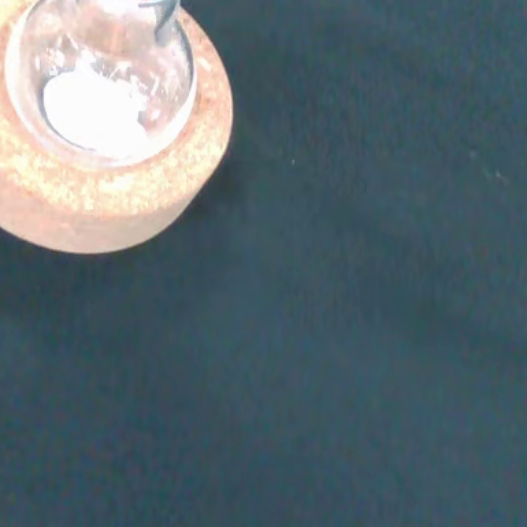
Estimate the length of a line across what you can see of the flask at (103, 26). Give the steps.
Actual size ≈ 4.3 cm
Edge pixels: (19, 21), (183, 32)
Size in the image = √((183 − 19)² + (32 − 21)²) = 164 px
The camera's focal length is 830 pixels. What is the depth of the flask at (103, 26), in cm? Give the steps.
Distance = focal length × actual size / size in the image = 830 × 4.3 / 164 = 21.8 cm
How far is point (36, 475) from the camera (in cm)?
21.7
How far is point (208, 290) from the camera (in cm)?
25.5
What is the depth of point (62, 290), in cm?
23.6
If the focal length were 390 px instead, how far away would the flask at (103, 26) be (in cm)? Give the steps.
Distance = focal length × actual size / size in the image = 390 × 4.3 / 164 = 10.2 cm
